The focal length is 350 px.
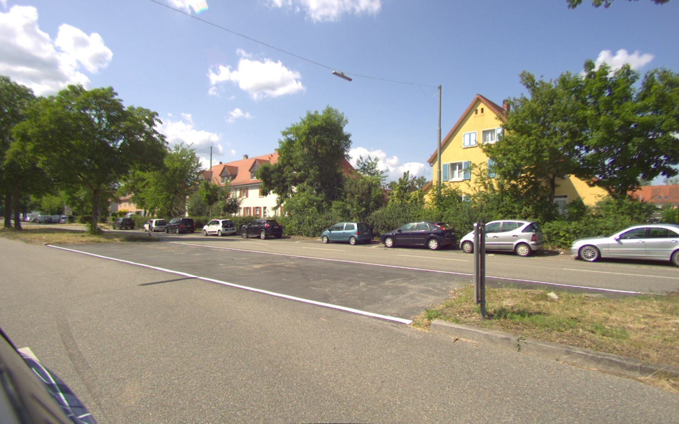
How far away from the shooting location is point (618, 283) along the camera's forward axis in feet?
26.3

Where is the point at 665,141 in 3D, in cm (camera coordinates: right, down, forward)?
(1228, -250, 1309)

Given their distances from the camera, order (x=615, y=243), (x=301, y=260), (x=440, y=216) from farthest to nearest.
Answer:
(x=440, y=216) > (x=615, y=243) > (x=301, y=260)

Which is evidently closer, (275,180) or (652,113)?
(652,113)

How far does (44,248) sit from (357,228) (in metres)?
16.2

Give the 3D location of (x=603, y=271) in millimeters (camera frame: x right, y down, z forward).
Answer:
(7888, 1730, 10333)

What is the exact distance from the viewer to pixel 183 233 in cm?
3703

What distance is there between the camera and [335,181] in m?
28.3

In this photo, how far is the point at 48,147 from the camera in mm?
21685

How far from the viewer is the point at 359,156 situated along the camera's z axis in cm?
2668

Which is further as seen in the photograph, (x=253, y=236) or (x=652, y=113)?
(x=253, y=236)

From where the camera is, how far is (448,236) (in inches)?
714

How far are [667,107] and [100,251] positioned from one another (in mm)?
23668

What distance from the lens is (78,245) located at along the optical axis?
62.6 feet

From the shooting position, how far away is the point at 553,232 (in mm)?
16823

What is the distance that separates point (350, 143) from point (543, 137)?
13580 mm

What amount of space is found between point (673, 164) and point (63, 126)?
32289 millimetres

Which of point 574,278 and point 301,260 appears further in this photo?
point 301,260

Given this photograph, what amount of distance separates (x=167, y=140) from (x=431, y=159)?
71.1 feet

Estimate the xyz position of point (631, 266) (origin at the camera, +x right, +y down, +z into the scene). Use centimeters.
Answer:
(1033, 190, 1226)

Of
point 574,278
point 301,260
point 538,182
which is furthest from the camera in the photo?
point 538,182

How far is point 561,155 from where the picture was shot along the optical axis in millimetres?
17539

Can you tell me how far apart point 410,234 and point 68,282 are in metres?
15.0
